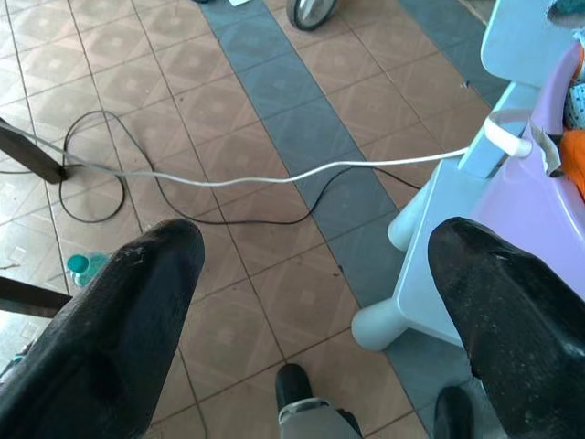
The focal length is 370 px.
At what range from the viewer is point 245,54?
107.9 centimetres

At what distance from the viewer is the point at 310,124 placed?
990 mm

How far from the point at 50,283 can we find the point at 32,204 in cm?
21.9

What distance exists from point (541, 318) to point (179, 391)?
0.82 metres

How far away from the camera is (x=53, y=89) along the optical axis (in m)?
1.05

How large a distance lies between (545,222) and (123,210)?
87.9 cm

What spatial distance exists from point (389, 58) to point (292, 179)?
47.7 centimetres

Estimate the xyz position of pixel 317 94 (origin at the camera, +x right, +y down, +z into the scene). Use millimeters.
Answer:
(64, -345, 1024)

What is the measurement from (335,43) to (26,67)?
0.91m

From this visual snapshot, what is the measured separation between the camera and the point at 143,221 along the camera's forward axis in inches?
35.39

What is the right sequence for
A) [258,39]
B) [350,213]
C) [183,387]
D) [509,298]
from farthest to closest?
[258,39]
[350,213]
[183,387]
[509,298]

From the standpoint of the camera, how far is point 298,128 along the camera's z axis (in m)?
0.99

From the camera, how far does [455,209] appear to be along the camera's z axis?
1.875 ft

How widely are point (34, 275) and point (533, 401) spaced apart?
1.02 metres

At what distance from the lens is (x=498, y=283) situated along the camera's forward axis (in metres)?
0.07

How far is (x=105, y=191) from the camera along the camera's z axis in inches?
36.58

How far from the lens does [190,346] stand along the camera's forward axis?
0.79m

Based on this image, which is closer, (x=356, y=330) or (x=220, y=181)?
(x=356, y=330)

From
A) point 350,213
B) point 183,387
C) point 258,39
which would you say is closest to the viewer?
point 183,387

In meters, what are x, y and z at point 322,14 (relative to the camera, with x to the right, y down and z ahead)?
(0.081, -0.596, 1.071)

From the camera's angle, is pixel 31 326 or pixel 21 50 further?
pixel 21 50

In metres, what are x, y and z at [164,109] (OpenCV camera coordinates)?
(-0.357, -0.303, 1.017)
